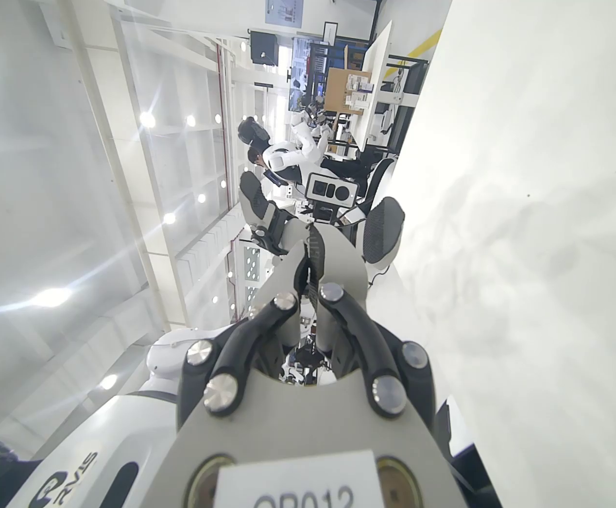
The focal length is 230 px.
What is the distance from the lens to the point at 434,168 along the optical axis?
31.9cm

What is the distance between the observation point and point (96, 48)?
2.496 meters

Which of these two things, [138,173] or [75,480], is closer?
[75,480]

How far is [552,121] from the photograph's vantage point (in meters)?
0.159

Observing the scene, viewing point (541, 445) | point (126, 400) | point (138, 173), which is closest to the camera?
point (541, 445)

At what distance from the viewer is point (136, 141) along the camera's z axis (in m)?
3.091

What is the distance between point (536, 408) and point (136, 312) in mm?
5231

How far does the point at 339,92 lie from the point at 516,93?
142.2 centimetres

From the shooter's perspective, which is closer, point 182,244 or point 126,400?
point 126,400

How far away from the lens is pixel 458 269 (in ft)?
0.803

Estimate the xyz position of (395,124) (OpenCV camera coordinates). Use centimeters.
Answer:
(94.9, -139.5, 224.9)

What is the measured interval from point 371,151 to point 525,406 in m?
2.731

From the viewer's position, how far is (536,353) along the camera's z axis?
156mm

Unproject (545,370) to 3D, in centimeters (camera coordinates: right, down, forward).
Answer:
(16.4, 8.0, 14.9)

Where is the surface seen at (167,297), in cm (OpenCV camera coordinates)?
(-295.0, 90.8, 469.2)

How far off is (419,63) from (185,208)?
465.4 centimetres

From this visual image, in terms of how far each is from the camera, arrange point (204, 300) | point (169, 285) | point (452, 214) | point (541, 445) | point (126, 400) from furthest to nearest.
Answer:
1. point (204, 300)
2. point (169, 285)
3. point (126, 400)
4. point (452, 214)
5. point (541, 445)

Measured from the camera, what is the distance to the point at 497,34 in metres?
0.222

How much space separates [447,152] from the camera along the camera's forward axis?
0.952ft

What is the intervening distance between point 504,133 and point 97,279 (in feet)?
15.303

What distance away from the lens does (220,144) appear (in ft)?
16.904

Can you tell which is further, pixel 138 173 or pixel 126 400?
pixel 138 173

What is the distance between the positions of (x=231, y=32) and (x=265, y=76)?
4.576 ft
